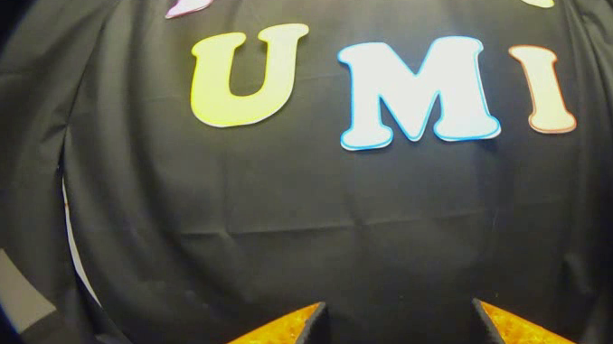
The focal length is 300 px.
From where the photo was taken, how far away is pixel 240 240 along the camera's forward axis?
675 mm

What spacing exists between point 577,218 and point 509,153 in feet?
0.951

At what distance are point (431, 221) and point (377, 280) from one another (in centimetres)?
19.1

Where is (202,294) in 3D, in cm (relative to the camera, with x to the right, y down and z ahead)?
(-30.1, 35.0, 69.2)

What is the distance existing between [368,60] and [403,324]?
71.8 centimetres

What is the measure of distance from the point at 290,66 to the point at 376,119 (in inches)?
10.94

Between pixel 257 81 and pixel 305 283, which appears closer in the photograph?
pixel 305 283

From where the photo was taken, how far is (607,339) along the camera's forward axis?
33.9 cm

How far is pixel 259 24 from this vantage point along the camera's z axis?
74.5 cm

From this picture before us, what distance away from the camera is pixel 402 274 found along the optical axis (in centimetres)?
57.7

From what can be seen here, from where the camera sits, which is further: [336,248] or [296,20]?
[296,20]

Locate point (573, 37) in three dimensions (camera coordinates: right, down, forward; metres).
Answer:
(0.754, -0.527, 0.540)

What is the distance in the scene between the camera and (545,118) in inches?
21.27

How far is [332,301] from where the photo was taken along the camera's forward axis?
23.93 inches

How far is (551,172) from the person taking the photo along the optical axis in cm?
52.8

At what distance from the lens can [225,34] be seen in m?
0.756

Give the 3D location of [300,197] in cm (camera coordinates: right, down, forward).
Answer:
(-1.4, 6.3, 65.6)

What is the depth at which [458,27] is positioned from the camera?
612 mm

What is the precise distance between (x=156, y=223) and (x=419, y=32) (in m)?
0.877

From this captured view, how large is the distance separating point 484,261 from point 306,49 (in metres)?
0.735
